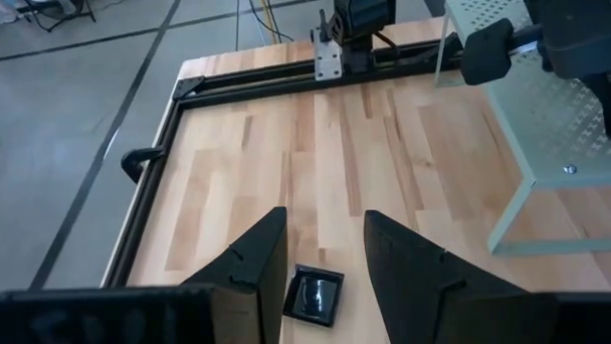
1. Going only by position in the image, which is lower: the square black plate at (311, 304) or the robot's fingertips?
the square black plate at (311, 304)
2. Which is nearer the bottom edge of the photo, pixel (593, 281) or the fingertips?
pixel (593, 281)
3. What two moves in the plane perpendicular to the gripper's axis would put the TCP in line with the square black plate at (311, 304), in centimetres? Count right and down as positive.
0.3, 22.6
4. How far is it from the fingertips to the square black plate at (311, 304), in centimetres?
30.6
